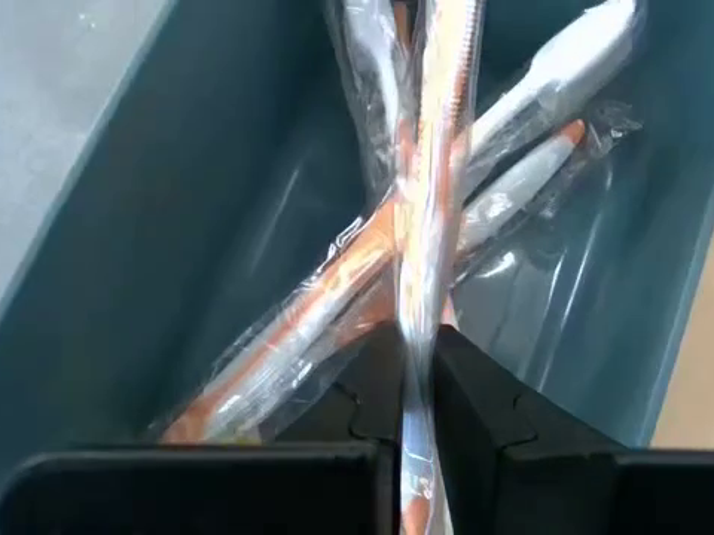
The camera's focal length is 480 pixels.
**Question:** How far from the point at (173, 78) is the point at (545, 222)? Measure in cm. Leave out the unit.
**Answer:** 12.2

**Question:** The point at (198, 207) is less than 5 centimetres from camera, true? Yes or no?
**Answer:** no

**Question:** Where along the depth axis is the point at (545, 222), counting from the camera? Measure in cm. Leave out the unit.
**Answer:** 16.4

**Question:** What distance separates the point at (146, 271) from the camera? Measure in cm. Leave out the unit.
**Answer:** 12.2

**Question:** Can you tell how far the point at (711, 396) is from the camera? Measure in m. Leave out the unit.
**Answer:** 0.157

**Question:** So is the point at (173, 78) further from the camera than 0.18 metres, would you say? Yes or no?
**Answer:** no

